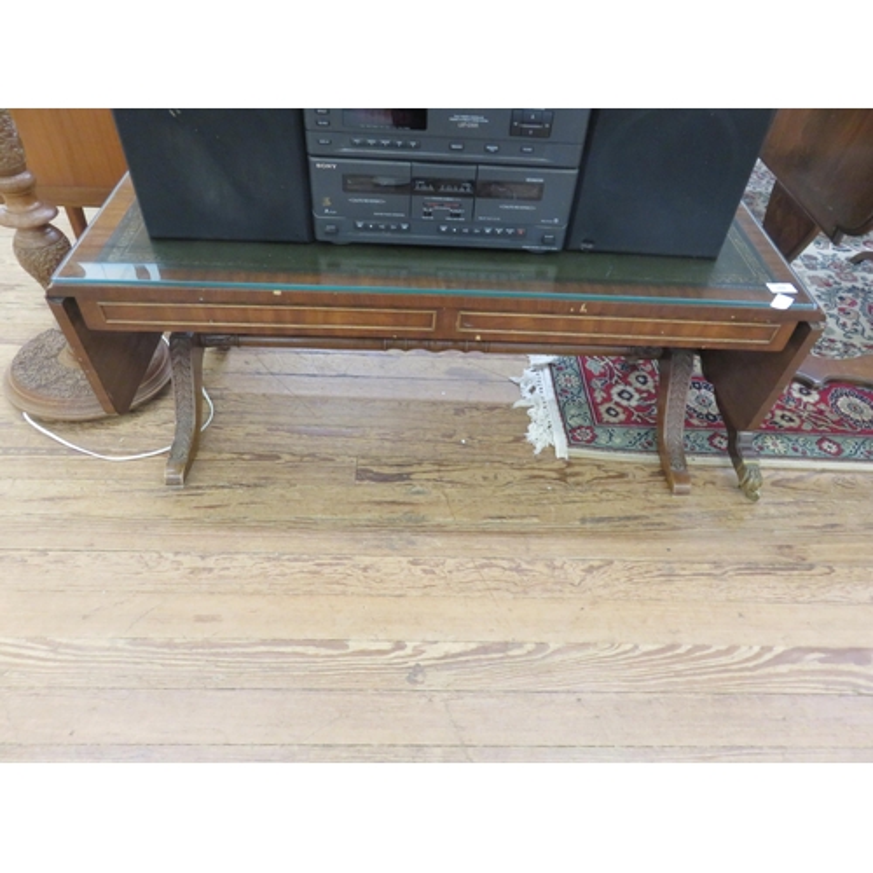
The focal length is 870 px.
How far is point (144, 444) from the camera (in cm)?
136.0
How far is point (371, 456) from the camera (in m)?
1.37
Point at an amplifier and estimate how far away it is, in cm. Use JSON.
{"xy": [444, 175], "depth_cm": 104.7}
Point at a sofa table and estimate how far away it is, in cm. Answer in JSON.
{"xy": [435, 313], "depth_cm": 108.3}
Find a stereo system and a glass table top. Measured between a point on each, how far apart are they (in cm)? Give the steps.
Stereo system: pixel (449, 177), depth ≈ 104.9 cm
Glass table top: pixel (425, 268), depth ≈ 109.3 cm
Offset across the image ≈ 10.5 cm
Depth offset = 109.3 − 104.9 = 4.4 cm
Distance = √(offset across the image² + depth offset²) = √(10.5² + 4.4²) = 11.4 cm
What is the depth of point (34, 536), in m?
1.22
